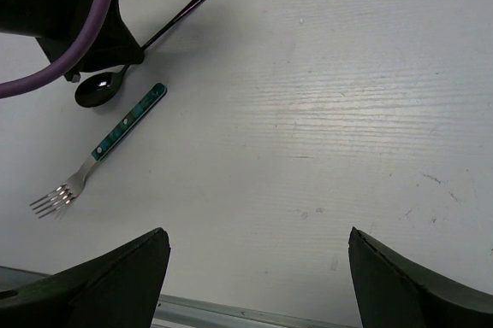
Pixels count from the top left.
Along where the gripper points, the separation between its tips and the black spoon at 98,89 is 23.8cm.
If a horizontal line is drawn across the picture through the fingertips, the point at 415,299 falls below it.
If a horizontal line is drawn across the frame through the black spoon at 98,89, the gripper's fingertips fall below it.
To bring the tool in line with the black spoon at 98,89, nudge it left.
